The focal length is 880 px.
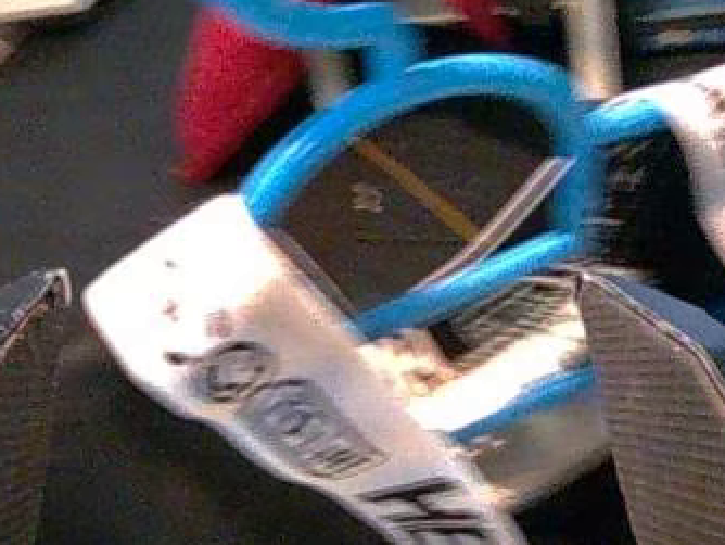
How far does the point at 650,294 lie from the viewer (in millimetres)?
105

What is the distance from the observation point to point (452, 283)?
19.2 centimetres

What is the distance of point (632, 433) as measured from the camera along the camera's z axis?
10.5cm

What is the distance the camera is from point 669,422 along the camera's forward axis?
9.6 cm

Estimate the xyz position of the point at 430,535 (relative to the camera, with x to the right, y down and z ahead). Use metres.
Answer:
(0.015, 0.058, 0.207)

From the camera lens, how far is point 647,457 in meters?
0.10

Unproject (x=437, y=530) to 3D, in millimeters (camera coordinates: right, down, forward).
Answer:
(16, 57, 206)

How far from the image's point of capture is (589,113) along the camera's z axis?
18.7cm

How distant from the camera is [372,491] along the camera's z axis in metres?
0.20

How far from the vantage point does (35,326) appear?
8.8cm

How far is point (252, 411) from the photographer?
17.6 centimetres
